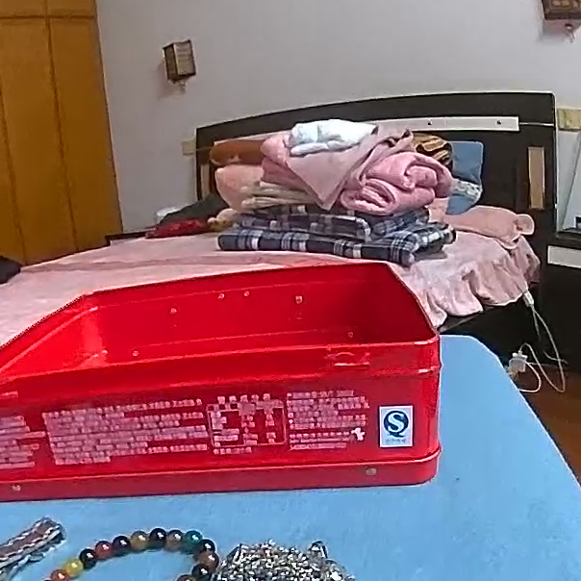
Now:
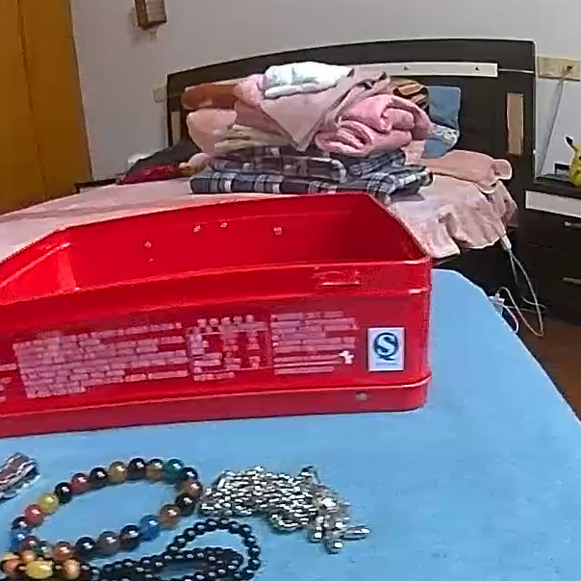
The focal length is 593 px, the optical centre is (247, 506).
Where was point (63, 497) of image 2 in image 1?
[86, 563]
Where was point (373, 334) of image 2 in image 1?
[383, 412]
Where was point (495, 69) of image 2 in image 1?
[516, 123]
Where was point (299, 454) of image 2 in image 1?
[310, 528]
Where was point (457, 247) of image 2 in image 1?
[480, 304]
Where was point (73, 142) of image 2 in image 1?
[103, 194]
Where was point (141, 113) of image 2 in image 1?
[170, 166]
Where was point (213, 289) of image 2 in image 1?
[232, 367]
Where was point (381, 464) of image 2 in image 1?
[388, 538]
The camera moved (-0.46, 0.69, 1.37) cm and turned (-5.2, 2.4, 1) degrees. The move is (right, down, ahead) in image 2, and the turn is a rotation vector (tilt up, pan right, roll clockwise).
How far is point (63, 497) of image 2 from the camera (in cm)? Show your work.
Match in image 1: (86, 563)
Lens distortion: too large to triangulate
Depth by eye ≈ 22.3 cm
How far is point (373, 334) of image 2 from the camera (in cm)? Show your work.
Match in image 1: (383, 412)
Lens distortion: too large to triangulate
Depth by eye ≈ 23.6 cm
